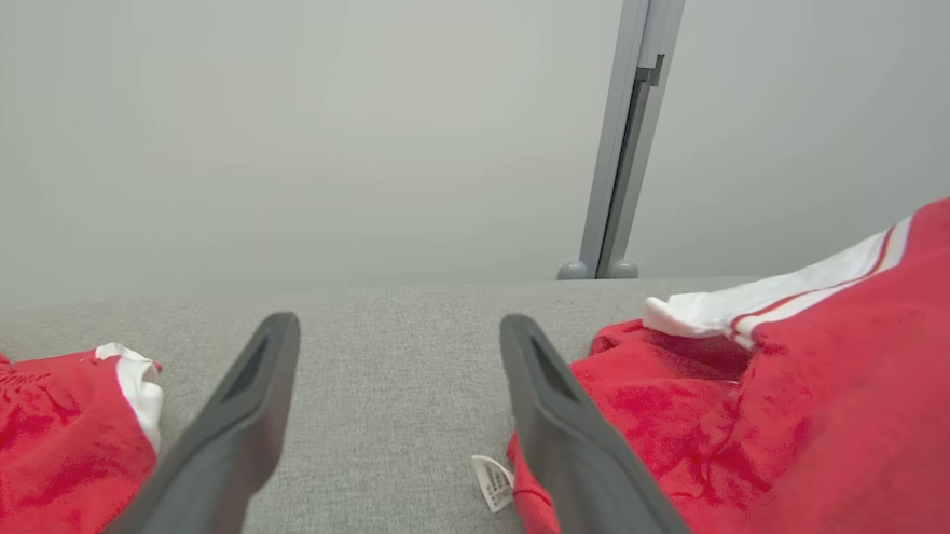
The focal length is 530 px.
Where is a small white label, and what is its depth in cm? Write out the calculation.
Pixel: (492, 481)
Edges: (486, 457), (507, 505)
Size in the image = √((507 − 486)² + (505 − 457)²) = 52 px
Physical size ≈ 2.3 cm
Distance from the camera = focal length × physical size / size in the image = 530 × 2.3 / 52 = 23.4 cm
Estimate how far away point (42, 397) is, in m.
0.243
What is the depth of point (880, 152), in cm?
66.5
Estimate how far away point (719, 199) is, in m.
0.696
